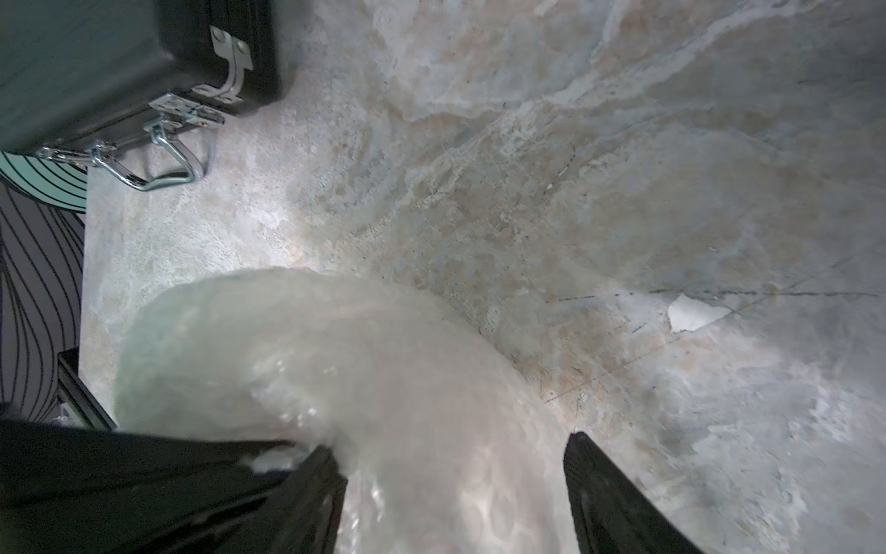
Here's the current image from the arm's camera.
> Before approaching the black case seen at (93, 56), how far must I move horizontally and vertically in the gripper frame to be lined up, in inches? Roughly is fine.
The alignment correction needed for the black case seen at (93, 56) in gripper coordinates is 9 in left and 4 in up.
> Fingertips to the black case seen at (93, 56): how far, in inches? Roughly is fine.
Distance from the claw tips to the black case seen at (93, 56) is estimated at 12 in.
